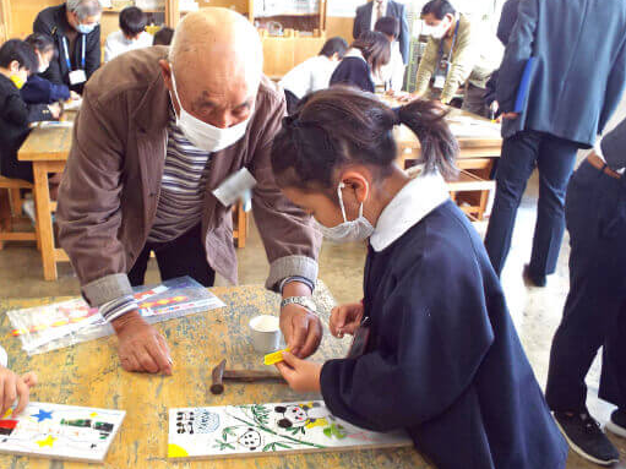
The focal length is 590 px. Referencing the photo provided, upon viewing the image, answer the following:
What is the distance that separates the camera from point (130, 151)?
4.30 ft

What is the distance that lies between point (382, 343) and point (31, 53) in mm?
3165

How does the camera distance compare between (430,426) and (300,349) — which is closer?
(430,426)

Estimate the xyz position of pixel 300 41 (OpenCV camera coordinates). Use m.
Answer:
(-0.13, -2.00, 6.12)

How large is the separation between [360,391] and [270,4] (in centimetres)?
582

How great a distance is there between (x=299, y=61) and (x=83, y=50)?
2.57 meters

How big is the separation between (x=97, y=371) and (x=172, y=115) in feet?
1.88

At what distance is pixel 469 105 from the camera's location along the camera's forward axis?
460 centimetres

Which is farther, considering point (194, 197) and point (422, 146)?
point (194, 197)

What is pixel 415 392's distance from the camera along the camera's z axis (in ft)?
2.82

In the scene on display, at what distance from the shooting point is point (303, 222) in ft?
4.78

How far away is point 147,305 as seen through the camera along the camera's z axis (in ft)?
4.40

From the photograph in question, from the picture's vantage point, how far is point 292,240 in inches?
56.6

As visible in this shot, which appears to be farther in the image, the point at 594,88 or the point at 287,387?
the point at 594,88

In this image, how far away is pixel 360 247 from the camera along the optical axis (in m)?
3.75

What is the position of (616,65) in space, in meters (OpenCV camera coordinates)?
(1.45, -0.81, 2.93)

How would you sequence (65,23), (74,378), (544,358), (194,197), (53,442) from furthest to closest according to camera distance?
(65,23)
(544,358)
(194,197)
(74,378)
(53,442)

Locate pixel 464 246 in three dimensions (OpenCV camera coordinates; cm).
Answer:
(23, 2, 90)

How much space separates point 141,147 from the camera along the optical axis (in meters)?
1.29

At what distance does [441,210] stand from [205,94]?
0.48 m

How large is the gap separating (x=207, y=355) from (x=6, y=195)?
10.7 ft

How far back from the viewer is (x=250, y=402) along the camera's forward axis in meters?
1.03

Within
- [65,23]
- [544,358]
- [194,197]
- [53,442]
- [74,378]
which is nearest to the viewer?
[53,442]
